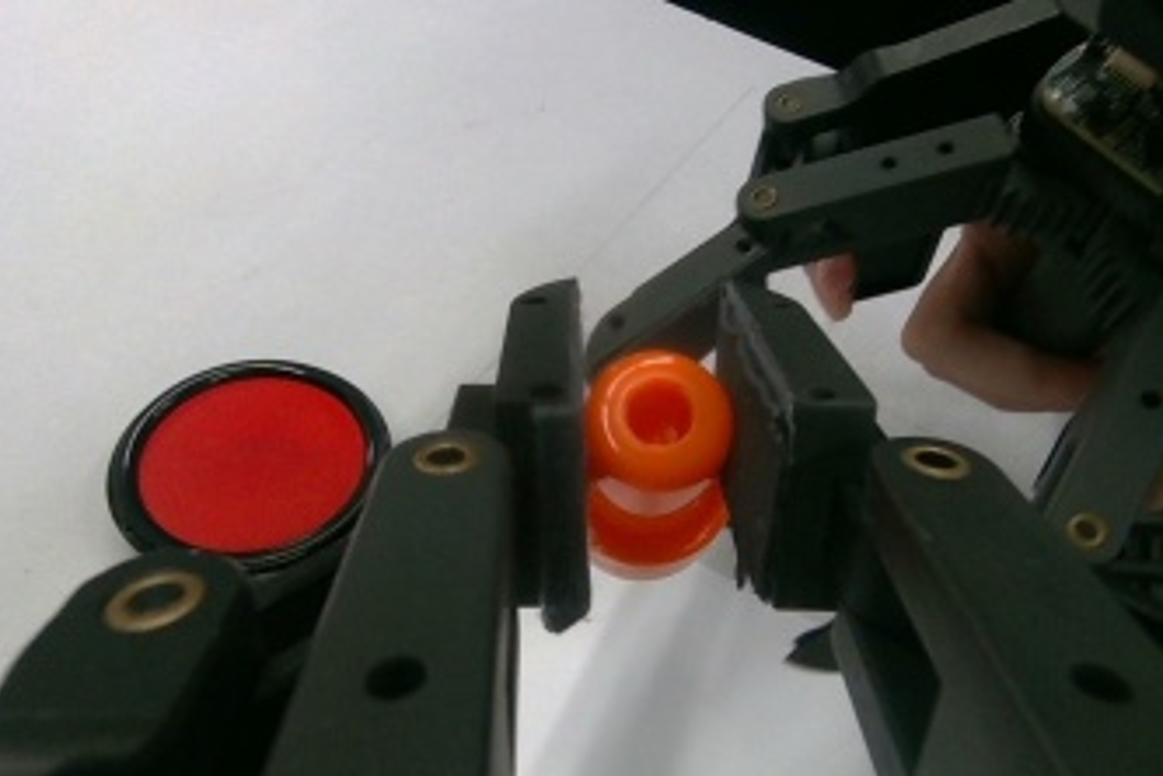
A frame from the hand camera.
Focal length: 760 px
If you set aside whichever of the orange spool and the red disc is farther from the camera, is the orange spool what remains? Yes
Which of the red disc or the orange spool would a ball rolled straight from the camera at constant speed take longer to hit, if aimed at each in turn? The red disc
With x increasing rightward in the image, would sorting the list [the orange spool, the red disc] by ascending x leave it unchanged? No
